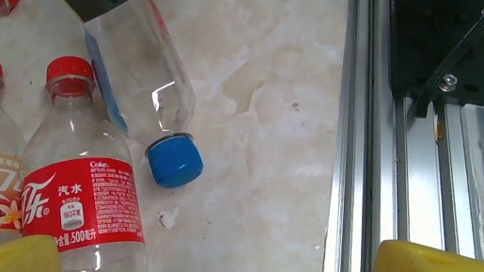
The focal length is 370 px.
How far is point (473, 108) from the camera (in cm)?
27.1
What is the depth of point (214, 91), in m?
0.28
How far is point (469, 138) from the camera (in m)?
0.26
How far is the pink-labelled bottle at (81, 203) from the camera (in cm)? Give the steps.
Actual span ≈ 5.7 cm
Edges: (22, 213), (135, 195)
Span in the image = √((135 − 22)² + (213 − 195)²) = 114 px
Distance = focal length × actual span ÷ span in the image = 370 × 5.7 ÷ 114 = 18.5 cm
